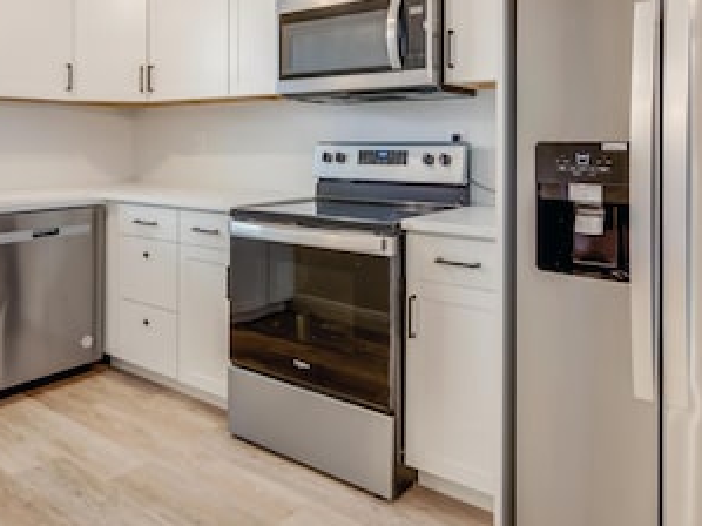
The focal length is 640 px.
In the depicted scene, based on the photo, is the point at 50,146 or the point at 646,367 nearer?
the point at 646,367

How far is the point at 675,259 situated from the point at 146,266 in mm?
2336

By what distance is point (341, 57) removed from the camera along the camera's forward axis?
2525 mm

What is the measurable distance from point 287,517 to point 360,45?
171cm

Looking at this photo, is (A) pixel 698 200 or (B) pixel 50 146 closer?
(A) pixel 698 200

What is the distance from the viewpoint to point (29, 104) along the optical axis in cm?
342

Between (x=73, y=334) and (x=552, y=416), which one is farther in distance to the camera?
(x=73, y=334)

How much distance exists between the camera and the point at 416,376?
2.24 m

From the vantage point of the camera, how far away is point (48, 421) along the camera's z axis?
2.77m

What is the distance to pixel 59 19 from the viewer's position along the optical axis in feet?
10.3

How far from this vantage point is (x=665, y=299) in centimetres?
148

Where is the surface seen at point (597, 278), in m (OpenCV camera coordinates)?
(0.58, 0.02, 1.58)

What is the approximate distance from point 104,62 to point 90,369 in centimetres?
163

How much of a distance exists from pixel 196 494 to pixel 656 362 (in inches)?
60.6

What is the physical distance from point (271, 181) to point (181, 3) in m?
1.04

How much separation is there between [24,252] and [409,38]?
198cm

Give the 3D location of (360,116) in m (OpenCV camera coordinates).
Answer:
(0.04, -0.71, 2.99)

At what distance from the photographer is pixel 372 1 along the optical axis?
241 cm

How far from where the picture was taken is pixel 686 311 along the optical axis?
147 cm

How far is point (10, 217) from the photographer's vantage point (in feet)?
9.25

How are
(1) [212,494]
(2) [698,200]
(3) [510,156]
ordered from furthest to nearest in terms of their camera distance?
1. (1) [212,494]
2. (3) [510,156]
3. (2) [698,200]

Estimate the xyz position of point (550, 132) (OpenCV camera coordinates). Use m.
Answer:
(0.49, -0.33, 1.59)

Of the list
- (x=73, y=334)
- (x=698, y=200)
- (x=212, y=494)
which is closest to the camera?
(x=698, y=200)
